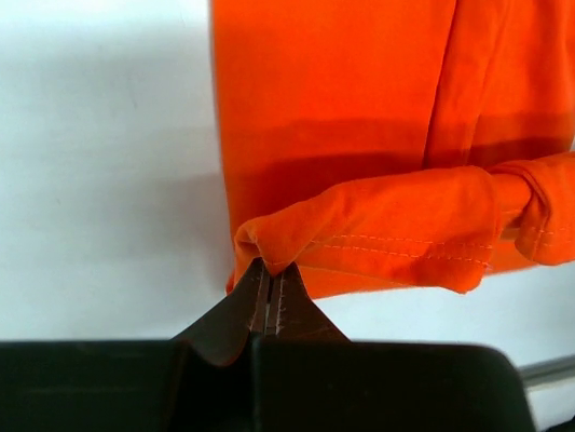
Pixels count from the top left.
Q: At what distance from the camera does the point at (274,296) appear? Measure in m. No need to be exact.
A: 0.11 meters.
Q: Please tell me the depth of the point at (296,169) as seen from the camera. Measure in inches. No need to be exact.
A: 8 inches.
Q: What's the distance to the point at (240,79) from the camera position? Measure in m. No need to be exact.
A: 0.18 meters.
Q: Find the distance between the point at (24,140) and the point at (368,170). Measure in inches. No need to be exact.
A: 6 inches.
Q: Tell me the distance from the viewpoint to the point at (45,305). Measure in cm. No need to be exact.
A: 22 centimeters.
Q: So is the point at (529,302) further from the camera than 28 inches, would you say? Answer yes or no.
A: No.
